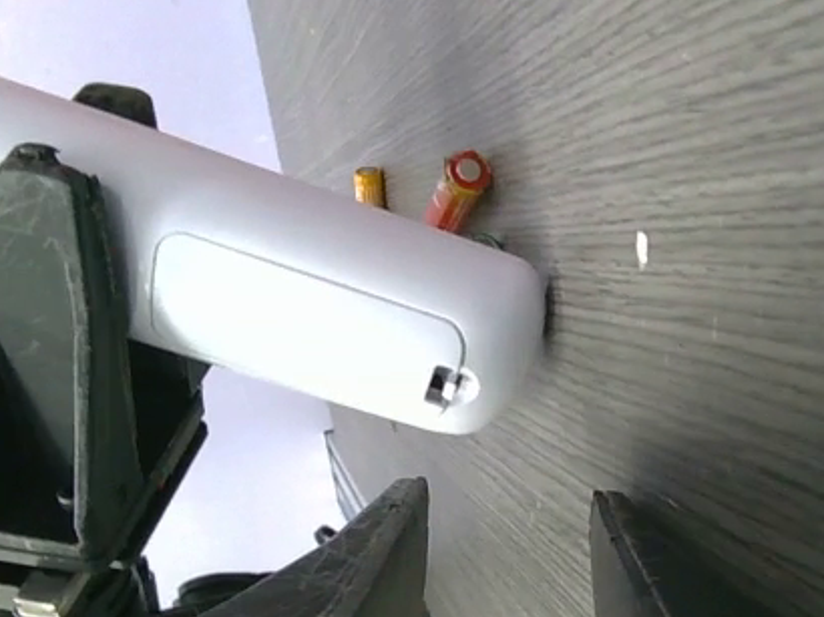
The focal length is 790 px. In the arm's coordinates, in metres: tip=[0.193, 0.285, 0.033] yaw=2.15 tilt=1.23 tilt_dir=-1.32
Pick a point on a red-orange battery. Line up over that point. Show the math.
Red-orange battery: at (467, 175)
Spot straight below the gripper: (606, 479)
Offset right in the image ≈ -0.061 m
Offset up in the image ≈ 0.044 m
Image right, in the arm's axes = (cos(yaw), sin(yaw)) = (cos(2.15), sin(2.15)) = (-0.547, 0.837)
Image up, in the arm's axes = (-sin(yaw), cos(yaw)) = (-0.837, -0.547)
Move = offset right · image right + offset up · image up = -0.061 · (-0.547, 0.837) + 0.044 · (-0.837, -0.547) = (-0.003, -0.075) m
Goal = tip + move = (0.193, 0.285) + (-0.003, -0.075) = (0.190, 0.210) m
Distance to move = √((-0.003)² + (-0.075)²) = 0.075 m
Lined up already (within 0.02 m)? 0.075 ≥ 0.02, so no
